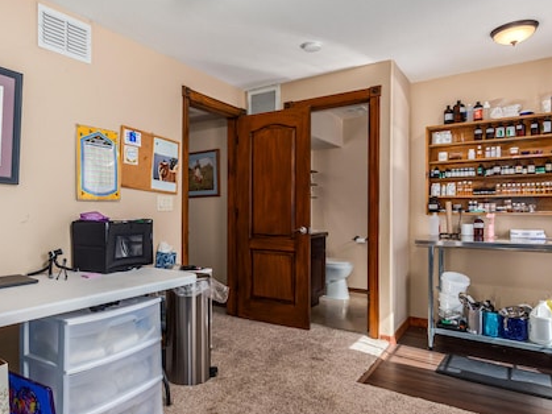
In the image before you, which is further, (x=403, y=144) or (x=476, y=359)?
(x=403, y=144)

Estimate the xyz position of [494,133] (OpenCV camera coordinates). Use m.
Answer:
(1.86, -0.63, 3.66)

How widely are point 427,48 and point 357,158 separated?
7.99 feet

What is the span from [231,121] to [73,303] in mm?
2965

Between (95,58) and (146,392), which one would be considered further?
(95,58)

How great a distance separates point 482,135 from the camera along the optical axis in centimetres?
373

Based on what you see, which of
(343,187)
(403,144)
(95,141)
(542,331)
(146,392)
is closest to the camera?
(146,392)

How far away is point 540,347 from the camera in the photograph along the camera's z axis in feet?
10.2

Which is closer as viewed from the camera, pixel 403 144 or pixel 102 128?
pixel 102 128

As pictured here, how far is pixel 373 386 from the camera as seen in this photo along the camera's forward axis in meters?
2.61

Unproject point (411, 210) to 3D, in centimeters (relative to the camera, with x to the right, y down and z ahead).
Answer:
(132, 3, 410)

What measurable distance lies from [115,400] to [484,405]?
82.6 inches

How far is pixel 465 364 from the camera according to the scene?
3078 millimetres

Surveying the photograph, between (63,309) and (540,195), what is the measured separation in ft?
12.0

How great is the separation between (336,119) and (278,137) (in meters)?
1.97

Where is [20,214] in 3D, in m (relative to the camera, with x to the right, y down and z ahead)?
(-1.48, 0.04, 2.10)

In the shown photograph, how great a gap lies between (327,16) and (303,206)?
167 centimetres

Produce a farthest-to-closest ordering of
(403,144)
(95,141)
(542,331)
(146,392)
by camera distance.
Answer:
(403,144)
(542,331)
(95,141)
(146,392)

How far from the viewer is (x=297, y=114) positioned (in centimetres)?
378

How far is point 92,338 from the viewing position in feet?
5.43

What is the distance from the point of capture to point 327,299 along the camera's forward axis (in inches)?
200

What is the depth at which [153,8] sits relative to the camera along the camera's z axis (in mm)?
2414

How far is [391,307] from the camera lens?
11.5ft
